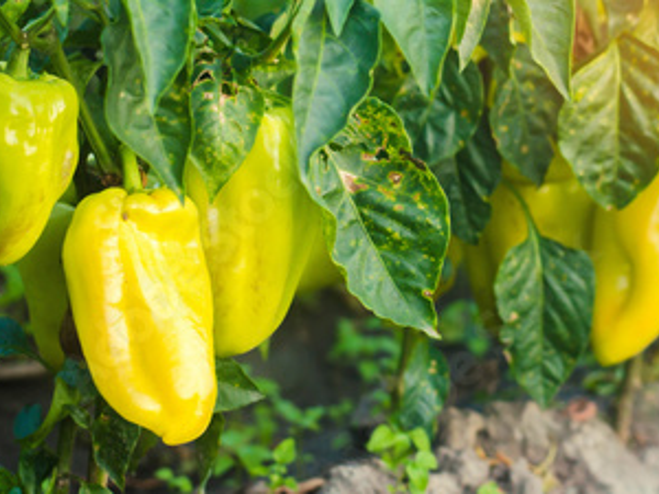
Operator: How long is the bell pepper seen at (143, 308) in actual size?
Options: 10.8 cm | 7.4 cm
Robot: 10.8 cm
Operator: How long is the green leaf seen at (383, 216) in actual size?
Options: 9.9 cm | 16.8 cm | 28.6 cm | 48.6 cm
Robot: 9.9 cm
Operator: Width of the green leaf seen at (383, 216) please.
Options: 9.7 cm | 17.6 cm | 3.0 cm | 5.4 cm
Robot: 5.4 cm
Operator: Would you mind estimating how wide the bell pepper seen at (143, 308) is?
Options: 3.5 cm | 5.8 cm | 2.1 cm
Robot: 5.8 cm
Operator: How far is the bell pepper seen at (143, 308) from the green leaf seen at (383, 216)?
Options: 2.7 cm | 10.8 cm | 5.4 cm
Robot: 10.8 cm
